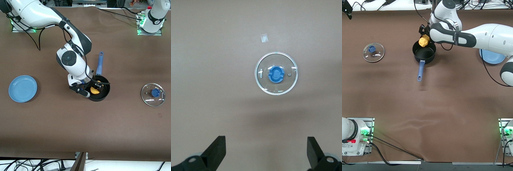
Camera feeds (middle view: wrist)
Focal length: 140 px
Q: Along the approach vector, what's the offset from the TCP to the lid near [276, 73]?
A: 35.4 centimeters in the pointing direction.
Q: left or right for the lid near [276, 73]
A: That's right.
